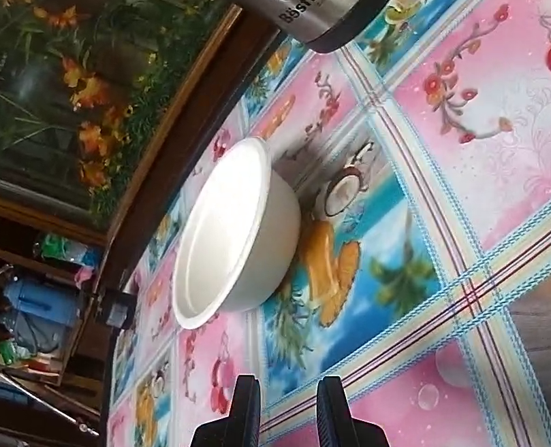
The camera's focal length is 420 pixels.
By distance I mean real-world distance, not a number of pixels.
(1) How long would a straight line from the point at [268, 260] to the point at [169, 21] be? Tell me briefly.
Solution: Somewhere around 1.084 meters.
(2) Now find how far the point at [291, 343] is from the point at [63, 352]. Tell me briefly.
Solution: Just about 1.917 meters.
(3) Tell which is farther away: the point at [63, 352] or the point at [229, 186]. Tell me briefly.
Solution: The point at [63, 352] is the more distant one.
